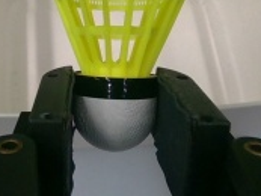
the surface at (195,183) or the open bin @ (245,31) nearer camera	The surface at (195,183).
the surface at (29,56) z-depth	306 millimetres.
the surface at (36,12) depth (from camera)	321 millimetres.
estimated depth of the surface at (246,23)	320 millimetres.
